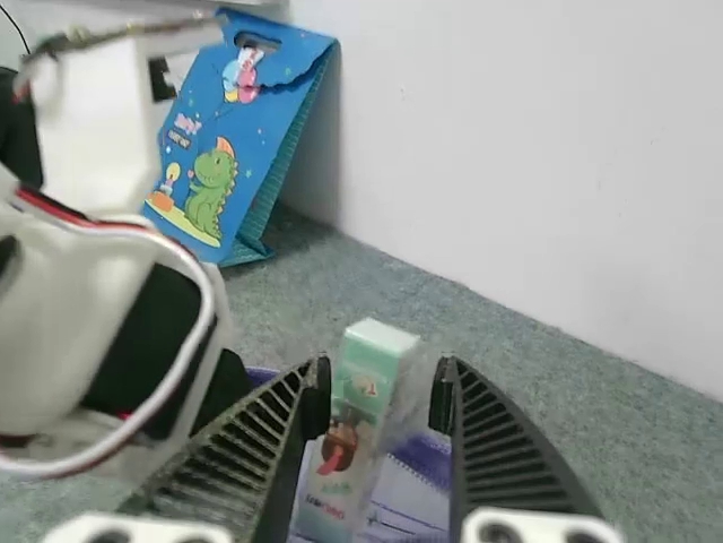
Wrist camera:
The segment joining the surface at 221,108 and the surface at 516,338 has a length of 41.7 cm.
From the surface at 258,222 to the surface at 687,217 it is 40.9 cm.
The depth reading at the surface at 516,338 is 46.6 cm.
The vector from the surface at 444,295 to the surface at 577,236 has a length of 14.3 cm.
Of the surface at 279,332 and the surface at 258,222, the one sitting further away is the surface at 258,222.
